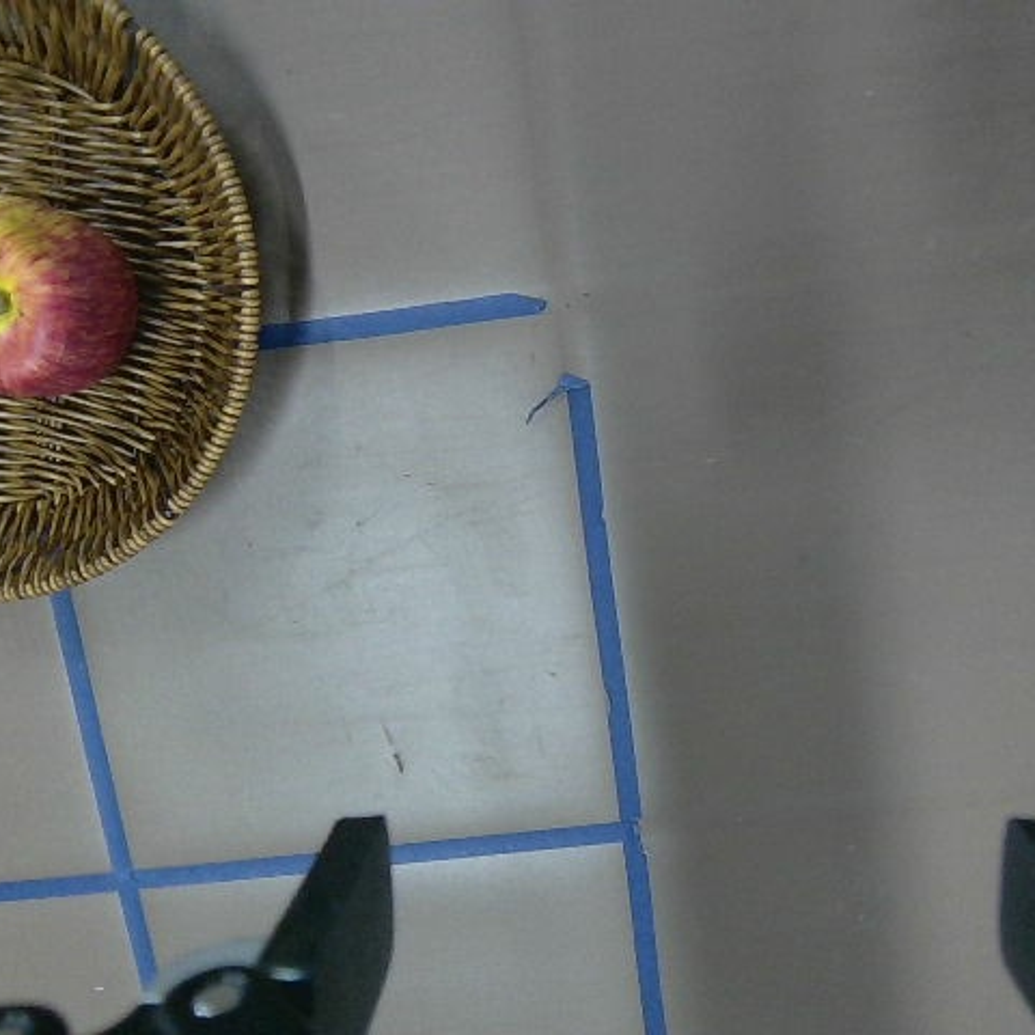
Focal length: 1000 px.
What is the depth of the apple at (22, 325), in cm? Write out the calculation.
Physical size ~ 6.8 cm
Opposite edges: (8, 395), (46, 207)
Apparent size = sqrt((46 - 8)**2 + (395 - 207)**2) = 192 px
Distance from the camera = focal length * physical size / apparent size = 1000 * 6.8 / 192 = 35.4 cm
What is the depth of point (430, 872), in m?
0.454
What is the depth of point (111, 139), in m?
0.396
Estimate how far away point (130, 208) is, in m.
0.400
